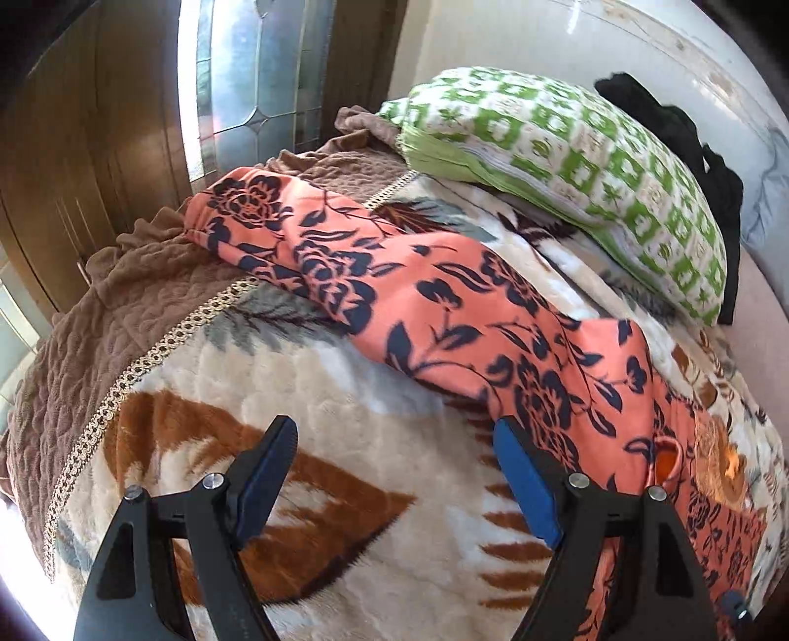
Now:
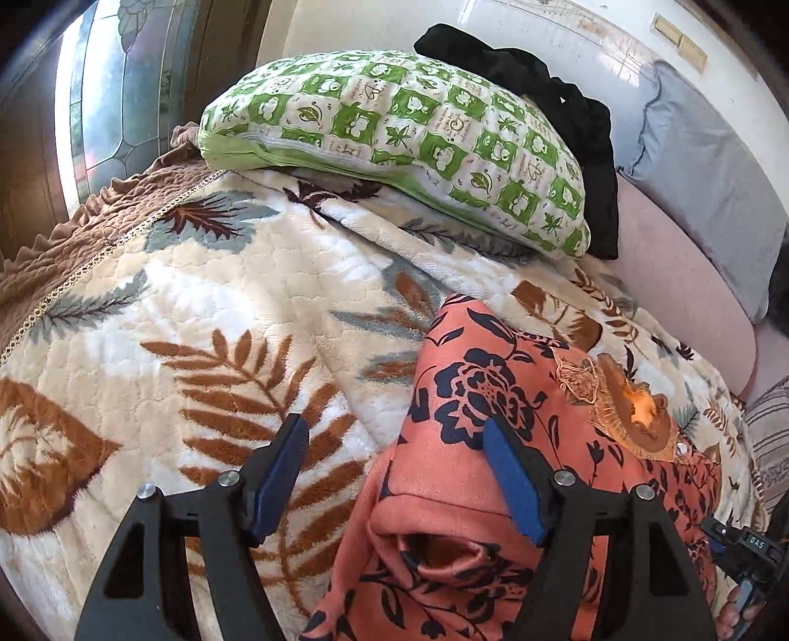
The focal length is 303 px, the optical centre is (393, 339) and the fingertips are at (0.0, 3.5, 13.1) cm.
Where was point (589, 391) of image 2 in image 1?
[708, 447]
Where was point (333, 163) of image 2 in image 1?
[551, 203]
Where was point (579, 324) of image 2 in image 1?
[705, 387]
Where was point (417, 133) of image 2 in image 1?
[628, 197]
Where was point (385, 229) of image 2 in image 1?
[597, 282]
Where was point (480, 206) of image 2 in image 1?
[658, 272]
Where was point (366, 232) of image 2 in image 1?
[582, 283]
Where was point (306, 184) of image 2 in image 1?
[521, 215]
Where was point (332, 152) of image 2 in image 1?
[555, 193]
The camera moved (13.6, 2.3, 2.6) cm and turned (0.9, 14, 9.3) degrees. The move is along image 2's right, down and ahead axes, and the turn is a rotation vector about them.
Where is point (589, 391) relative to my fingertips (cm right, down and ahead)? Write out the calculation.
Match in image 1: (708, 447)
Lens distortion: too large to triangulate
Estimated depth: about 22.5 cm
Right of the camera: about 17.3 cm
Down from the camera: about 4.7 cm
From the fingertips = (right, down, depth) - fingertips = (17.3, 4.7, 22.5) - (0.0, 3.5, 13.1) = (17.3, 1.2, 9.4) cm
If I closed now, would that point be between the fingertips? no
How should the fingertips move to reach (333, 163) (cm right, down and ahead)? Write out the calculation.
Match in image 1: (551, 203)
Lens distortion: too large to triangulate
Estimated depth: about 27.4 cm
Right of the camera: about -6.3 cm
Down from the camera: about -18.3 cm
From the fingertips = (right, down, depth) - fingertips = (-6.3, -18.3, 27.4) - (0.0, 3.5, 13.1) = (-6.3, -21.8, 14.3) cm
If I closed now, would that point be between the fingertips? no
